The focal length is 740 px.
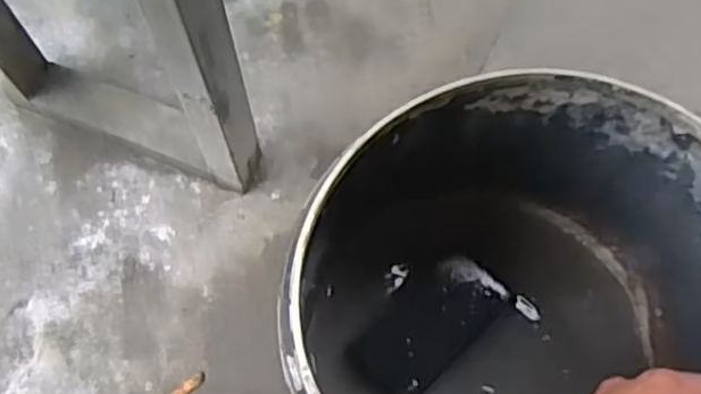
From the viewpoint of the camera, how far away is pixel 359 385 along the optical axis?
1.998ft

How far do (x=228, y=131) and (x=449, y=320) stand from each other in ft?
0.874

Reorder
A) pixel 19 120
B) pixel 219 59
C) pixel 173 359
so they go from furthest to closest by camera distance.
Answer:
pixel 19 120
pixel 173 359
pixel 219 59

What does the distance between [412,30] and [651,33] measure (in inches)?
10.92

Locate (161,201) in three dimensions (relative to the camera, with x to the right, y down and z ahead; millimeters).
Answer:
(-216, 5, 823)

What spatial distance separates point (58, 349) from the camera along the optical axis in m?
0.759

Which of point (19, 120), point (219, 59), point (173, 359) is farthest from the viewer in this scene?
point (19, 120)

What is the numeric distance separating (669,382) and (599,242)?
276mm

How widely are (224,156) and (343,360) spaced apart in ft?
0.779

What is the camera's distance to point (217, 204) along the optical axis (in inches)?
32.35

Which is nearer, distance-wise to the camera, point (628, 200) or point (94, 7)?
point (628, 200)

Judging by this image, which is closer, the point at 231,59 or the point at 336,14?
the point at 231,59

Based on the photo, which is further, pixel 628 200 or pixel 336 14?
pixel 336 14

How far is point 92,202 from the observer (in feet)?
2.684

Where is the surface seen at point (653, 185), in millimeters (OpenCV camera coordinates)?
(213, -7, 551)

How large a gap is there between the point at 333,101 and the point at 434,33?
150mm

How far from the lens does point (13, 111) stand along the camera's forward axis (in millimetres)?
843

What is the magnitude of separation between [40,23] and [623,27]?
2.307 feet

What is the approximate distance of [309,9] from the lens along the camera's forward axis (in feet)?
2.986

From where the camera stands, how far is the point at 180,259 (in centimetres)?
80.1

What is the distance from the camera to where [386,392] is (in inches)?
23.76

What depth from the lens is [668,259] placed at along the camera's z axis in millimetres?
581

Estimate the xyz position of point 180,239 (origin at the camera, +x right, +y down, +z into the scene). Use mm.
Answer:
(-192, 47, 809)
